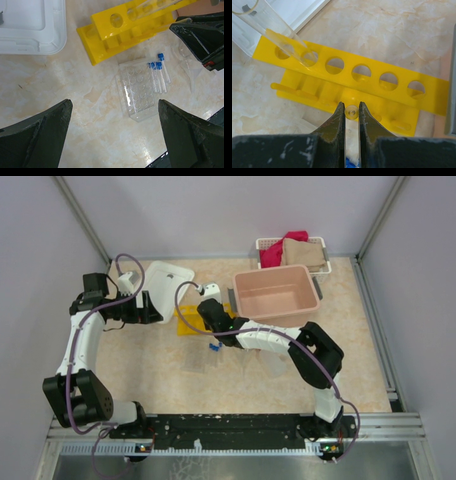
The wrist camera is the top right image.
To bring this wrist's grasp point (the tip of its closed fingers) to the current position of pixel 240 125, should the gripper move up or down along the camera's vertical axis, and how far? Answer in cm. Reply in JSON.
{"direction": "down", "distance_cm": 4.7}

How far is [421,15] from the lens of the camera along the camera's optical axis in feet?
0.893

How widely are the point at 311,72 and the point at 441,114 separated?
0.490 feet

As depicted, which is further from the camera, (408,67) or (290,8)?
(290,8)

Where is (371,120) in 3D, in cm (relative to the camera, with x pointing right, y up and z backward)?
(1.8, -2.4, -9.7)

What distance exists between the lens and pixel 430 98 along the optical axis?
15.5 centimetres

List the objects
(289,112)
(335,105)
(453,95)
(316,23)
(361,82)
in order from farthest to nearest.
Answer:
(316,23) > (289,112) > (335,105) > (361,82) > (453,95)

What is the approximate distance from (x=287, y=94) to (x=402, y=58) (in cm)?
20.5

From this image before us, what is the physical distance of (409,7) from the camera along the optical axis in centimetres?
27.8

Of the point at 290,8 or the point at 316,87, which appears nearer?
the point at 316,87

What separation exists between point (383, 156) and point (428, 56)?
27.3 cm

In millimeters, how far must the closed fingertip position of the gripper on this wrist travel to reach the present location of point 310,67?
68

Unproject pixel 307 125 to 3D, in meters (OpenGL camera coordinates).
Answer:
(-0.060, -0.069, -0.255)

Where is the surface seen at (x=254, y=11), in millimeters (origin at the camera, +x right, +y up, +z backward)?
(-48, 39, -86)

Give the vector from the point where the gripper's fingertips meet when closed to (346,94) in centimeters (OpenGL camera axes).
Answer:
(-0.5, 0.5, -9.5)

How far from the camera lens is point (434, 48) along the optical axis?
25.7cm

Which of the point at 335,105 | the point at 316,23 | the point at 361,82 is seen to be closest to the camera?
the point at 361,82

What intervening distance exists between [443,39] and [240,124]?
382 millimetres

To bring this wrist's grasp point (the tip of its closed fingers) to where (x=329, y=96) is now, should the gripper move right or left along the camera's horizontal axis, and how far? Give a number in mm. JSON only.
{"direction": "left", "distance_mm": 32}

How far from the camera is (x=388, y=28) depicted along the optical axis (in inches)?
10.80

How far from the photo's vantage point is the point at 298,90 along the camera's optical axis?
0.813 ft

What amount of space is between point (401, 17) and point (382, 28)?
0.044m

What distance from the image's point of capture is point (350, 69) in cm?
17.1

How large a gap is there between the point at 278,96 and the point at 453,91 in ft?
0.835

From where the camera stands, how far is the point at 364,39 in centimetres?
27.4

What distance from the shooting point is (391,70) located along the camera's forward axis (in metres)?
0.165

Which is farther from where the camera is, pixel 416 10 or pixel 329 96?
pixel 416 10
